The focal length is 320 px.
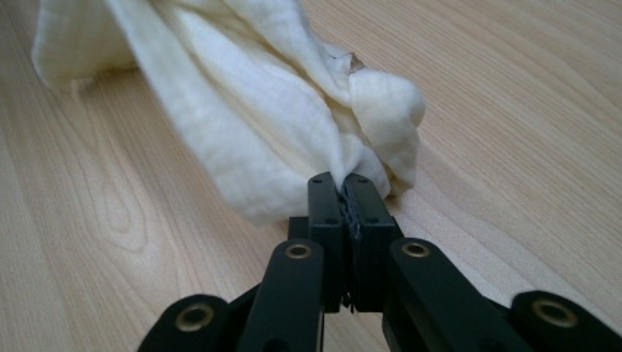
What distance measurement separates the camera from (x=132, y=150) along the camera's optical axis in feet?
0.55

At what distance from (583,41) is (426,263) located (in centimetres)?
20.6

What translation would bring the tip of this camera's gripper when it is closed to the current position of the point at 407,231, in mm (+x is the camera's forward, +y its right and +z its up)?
(26, 33, -17)

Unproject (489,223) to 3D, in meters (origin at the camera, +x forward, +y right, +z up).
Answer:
(0.138, 0.078, -0.021)

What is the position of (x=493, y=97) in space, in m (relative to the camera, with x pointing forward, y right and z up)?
(0.170, 0.098, 0.042)

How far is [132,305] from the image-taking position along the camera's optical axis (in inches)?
5.11

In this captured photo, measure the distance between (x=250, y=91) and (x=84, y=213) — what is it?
114 mm

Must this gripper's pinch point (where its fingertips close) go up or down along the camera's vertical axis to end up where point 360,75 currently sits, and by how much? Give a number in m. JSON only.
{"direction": "up", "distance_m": 0.036}

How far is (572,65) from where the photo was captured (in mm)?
178

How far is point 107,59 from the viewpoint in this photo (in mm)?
181

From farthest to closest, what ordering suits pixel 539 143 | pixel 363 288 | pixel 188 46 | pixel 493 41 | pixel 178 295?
1. pixel 493 41
2. pixel 539 143
3. pixel 178 295
4. pixel 188 46
5. pixel 363 288

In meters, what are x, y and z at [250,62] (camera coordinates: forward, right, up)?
(0.099, -0.019, 0.035)

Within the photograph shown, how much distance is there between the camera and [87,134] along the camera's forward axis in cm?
17.4

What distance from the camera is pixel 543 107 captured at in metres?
0.17

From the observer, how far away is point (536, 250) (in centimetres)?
13.2

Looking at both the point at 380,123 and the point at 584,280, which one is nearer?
the point at 380,123

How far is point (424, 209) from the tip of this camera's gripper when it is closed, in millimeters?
53

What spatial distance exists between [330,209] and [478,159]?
10.8cm

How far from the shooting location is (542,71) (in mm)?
177

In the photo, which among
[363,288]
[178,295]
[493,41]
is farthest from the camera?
[493,41]

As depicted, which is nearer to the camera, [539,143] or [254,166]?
[254,166]

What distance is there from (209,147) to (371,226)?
0.05 m

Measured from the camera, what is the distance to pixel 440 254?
0.07 m

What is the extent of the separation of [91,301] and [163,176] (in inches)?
2.40

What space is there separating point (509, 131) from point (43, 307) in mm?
227

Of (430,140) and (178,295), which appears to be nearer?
(178,295)

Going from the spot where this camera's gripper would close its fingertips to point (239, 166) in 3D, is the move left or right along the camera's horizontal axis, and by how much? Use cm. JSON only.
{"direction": "left", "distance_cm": 2.9}
